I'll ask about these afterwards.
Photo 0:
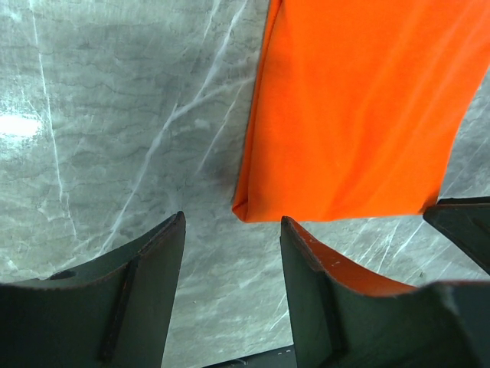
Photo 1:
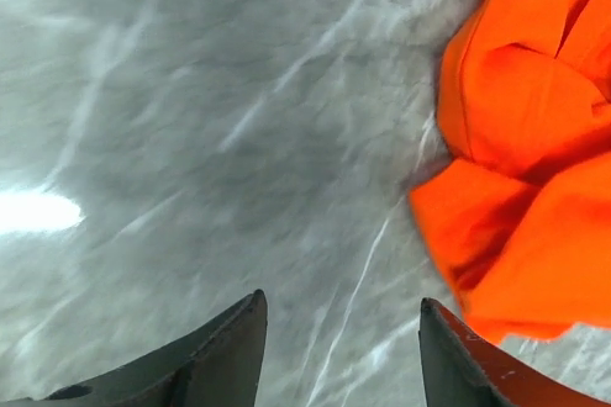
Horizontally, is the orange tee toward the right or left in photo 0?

right

